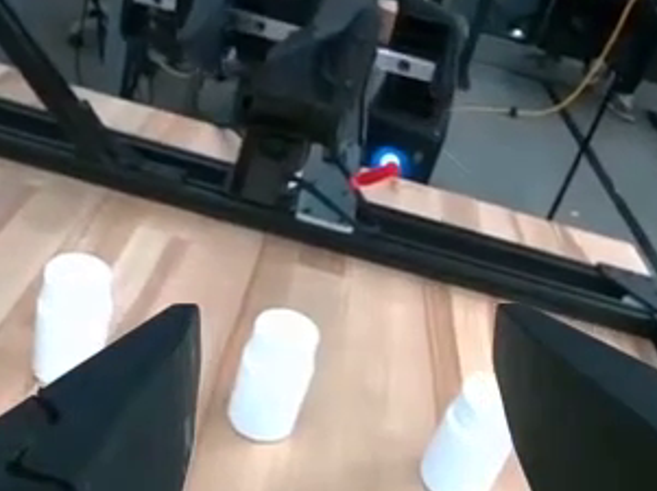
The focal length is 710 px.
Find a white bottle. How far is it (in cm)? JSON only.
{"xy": [468, 450], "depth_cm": 38.5}
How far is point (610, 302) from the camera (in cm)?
62.1
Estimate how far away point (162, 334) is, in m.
0.091
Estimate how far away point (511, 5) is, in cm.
482.4
